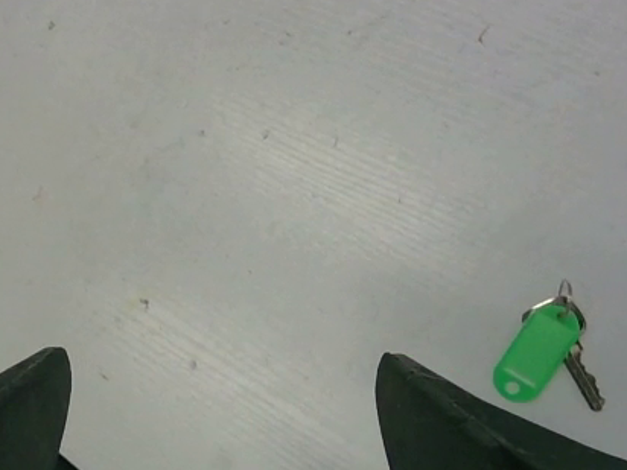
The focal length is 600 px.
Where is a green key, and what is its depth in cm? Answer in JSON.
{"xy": [550, 332], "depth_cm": 27.0}
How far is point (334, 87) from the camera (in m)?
0.314
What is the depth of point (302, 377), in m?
0.311
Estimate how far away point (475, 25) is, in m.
0.292
